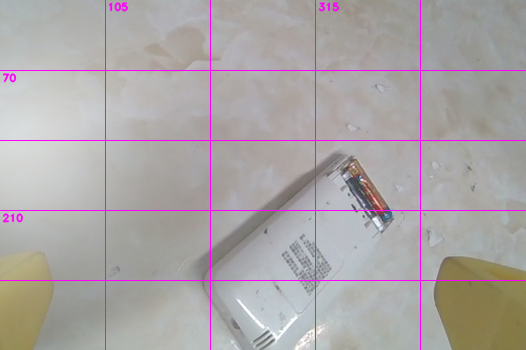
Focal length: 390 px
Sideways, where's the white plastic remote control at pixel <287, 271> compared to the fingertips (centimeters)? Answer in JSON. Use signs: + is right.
{"right_cm": 2.2}
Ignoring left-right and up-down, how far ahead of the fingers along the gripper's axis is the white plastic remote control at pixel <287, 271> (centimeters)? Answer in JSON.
{"result_cm": 7.5}
